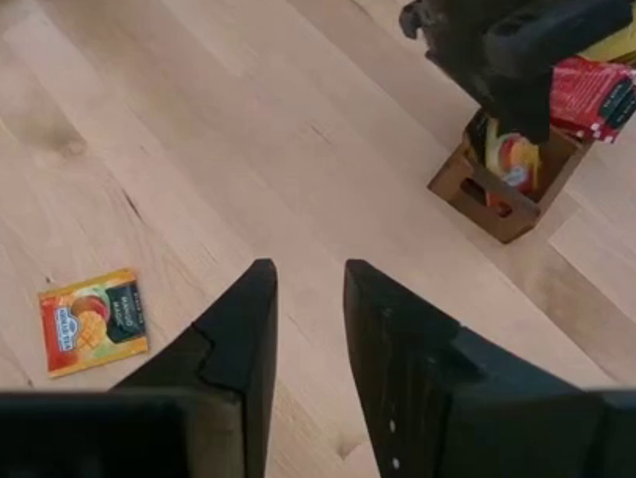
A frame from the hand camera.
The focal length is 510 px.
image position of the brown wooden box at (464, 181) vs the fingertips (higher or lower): Higher.
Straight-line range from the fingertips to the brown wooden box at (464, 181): 32 centimeters.
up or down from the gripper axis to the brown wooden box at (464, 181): Down.
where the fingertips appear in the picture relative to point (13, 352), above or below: Above.
